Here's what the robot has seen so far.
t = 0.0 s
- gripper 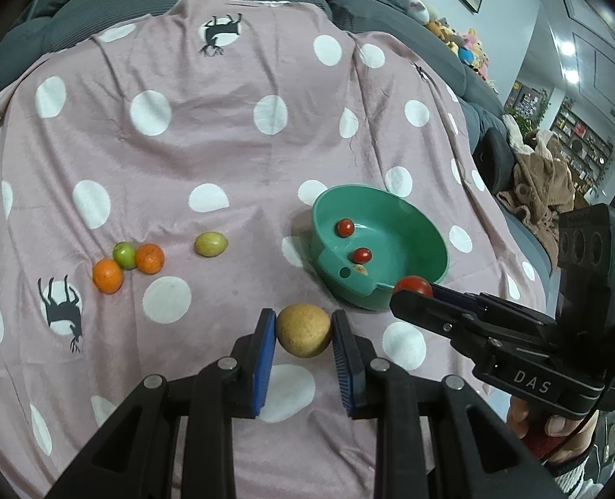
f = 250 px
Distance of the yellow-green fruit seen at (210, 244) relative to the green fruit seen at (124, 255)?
124 mm
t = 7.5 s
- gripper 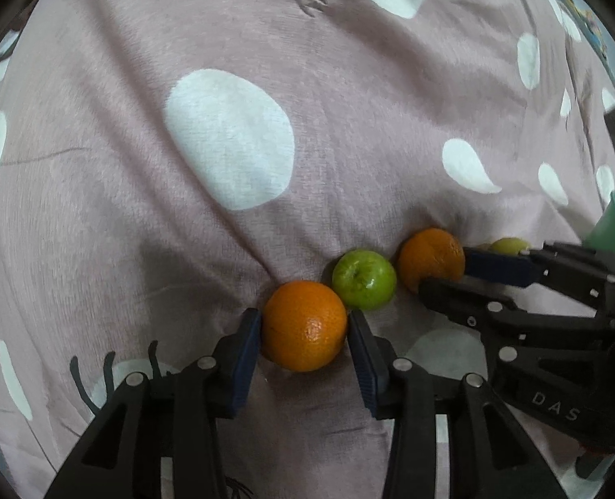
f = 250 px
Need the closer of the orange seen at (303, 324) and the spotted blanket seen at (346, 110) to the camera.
the orange
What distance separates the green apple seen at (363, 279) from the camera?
117 mm
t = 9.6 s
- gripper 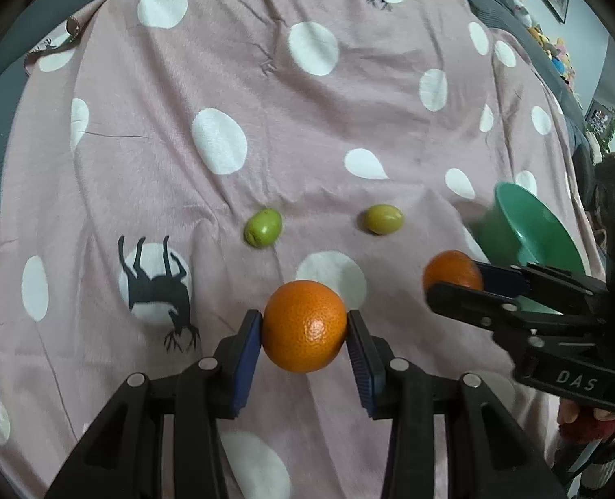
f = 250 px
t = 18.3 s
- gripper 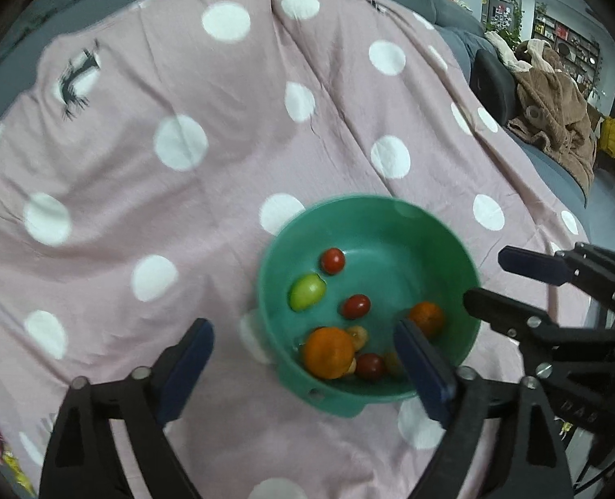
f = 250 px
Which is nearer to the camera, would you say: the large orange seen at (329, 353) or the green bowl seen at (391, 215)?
the large orange
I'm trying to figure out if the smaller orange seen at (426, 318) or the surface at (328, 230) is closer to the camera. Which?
the smaller orange seen at (426, 318)
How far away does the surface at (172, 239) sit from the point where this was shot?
302 mm
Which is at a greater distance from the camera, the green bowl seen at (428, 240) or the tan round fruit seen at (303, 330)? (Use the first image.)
the green bowl
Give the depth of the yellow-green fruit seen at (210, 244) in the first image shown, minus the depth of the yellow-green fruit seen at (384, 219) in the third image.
57 mm
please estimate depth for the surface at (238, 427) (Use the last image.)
195 mm
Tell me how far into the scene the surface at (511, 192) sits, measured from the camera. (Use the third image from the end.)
159 mm
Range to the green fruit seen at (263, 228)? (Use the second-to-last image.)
234 mm
